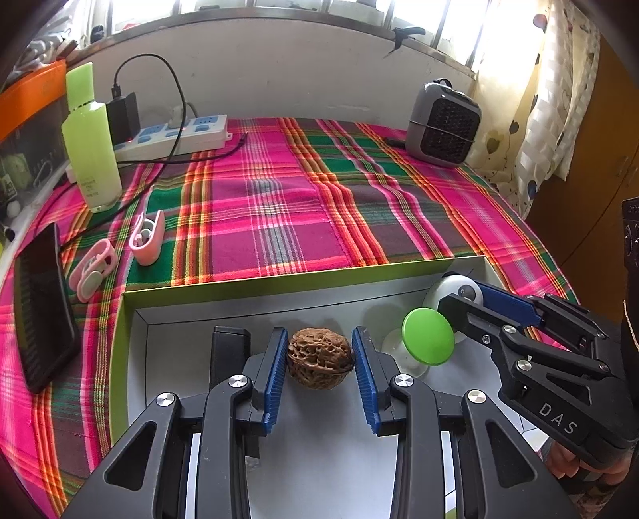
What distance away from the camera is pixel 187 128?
24.6cm

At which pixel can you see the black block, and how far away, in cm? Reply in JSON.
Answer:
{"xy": [228, 355], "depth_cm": 10.3}

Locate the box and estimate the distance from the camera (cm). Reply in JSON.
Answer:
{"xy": [279, 279], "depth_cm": 12.0}

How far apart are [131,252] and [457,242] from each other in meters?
0.297

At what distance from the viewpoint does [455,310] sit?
125 mm

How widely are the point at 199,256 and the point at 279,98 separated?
15.91 inches

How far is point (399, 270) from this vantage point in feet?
0.466

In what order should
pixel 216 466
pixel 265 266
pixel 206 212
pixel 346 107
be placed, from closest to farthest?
pixel 216 466 → pixel 265 266 → pixel 206 212 → pixel 346 107

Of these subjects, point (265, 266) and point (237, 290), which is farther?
point (265, 266)

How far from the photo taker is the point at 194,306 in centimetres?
11.8

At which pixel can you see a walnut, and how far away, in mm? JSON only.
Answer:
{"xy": [320, 361], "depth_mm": 107}

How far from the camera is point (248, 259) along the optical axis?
16.6 cm

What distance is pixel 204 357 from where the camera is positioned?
119 millimetres

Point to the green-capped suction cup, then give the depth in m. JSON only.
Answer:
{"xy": [427, 342], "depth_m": 0.113}

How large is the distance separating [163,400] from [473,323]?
0.142 metres

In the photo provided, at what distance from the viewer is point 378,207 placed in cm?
23.1

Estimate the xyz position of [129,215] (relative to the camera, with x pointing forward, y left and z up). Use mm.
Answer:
(175, 177, 52)

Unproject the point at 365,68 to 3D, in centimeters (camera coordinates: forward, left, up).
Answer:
(37.7, -9.6, 42.3)

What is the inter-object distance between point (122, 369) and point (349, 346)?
0.113 m

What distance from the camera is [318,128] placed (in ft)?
1.144

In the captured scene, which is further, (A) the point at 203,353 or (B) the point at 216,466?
(A) the point at 203,353
